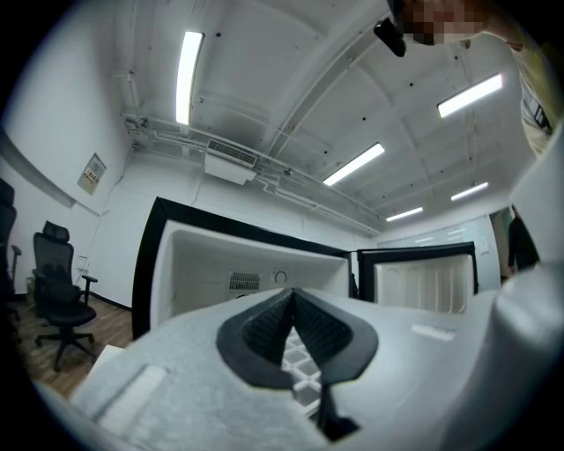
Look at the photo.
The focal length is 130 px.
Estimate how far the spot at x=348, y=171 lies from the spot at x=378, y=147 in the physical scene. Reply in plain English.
The spot at x=378, y=147 and the spot at x=348, y=171 are 2.1 ft apart.
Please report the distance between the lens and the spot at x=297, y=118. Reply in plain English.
The distance from the camera to the spot at x=297, y=118 is 5.8 ft.
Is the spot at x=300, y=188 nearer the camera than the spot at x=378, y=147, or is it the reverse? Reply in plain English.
Weighing the spot at x=300, y=188 against the spot at x=378, y=147 for camera distance, the nearer is the spot at x=378, y=147.
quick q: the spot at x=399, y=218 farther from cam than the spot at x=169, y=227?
Yep.
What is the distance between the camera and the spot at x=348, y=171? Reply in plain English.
The depth of the spot at x=348, y=171 is 6.9 ft.
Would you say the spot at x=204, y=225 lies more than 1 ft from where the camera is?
Nope.
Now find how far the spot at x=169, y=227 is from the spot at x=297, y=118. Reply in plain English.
Measured in 3D, the distance from the spot at x=297, y=118 to the spot at x=169, y=227 is 7.9 ft.
